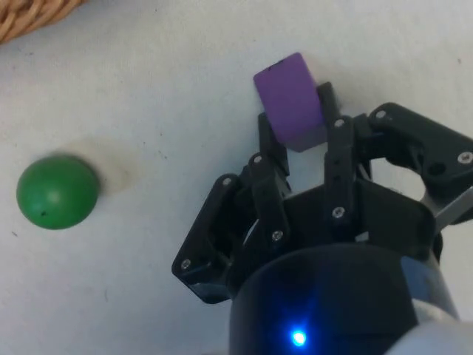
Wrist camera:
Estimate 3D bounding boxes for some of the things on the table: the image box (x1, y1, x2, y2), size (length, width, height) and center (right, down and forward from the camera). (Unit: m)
- green ball: [16, 156, 100, 229]; [0.041, 0.030, 0.042]; [-0.101, 0.004, 0.263] m

